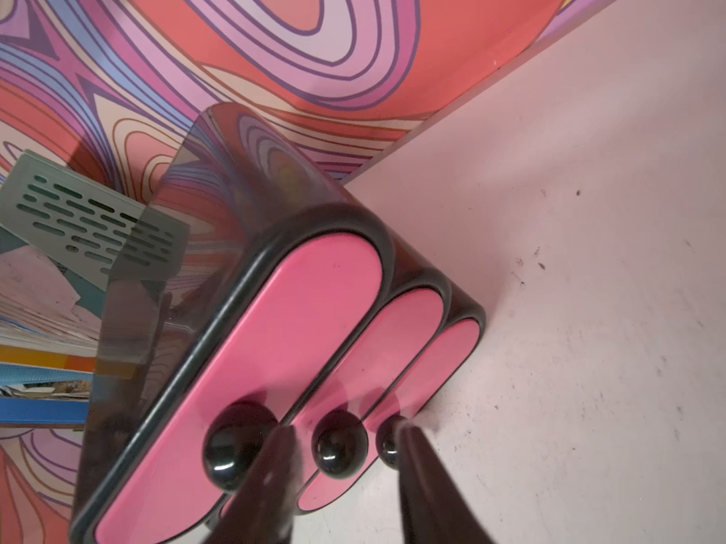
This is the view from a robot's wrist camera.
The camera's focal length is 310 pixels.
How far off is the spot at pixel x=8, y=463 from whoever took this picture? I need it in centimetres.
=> From the lens, the spot at pixel x=8, y=463 is about 51.9 centimetres away.
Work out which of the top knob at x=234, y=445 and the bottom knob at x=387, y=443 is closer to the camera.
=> For the top knob at x=234, y=445 versus the bottom knob at x=387, y=443, closer to the camera is the top knob.
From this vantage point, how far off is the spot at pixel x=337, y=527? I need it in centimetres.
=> The range from the camera to the spot at pixel x=337, y=527 is 24.7 centimetres.
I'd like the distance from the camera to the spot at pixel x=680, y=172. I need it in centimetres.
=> The distance from the camera to the spot at pixel x=680, y=172 is 19.0 centimetres.
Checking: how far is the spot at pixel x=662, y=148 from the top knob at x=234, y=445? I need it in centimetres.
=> As the crow flies, the spot at pixel x=662, y=148 to the top knob at x=234, y=445 is 28.8 centimetres.
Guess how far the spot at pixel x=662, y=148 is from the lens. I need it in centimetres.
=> Looking through the camera, the spot at pixel x=662, y=148 is about 20.0 centimetres away.
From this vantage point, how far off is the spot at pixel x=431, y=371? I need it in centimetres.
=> The spot at pixel x=431, y=371 lies at roughly 20.5 centimetres from the camera.
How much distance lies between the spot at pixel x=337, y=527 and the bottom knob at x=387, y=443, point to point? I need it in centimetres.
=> The vector from the spot at pixel x=337, y=527 to the bottom knob at x=387, y=443 has a length of 10.7 centimetres.
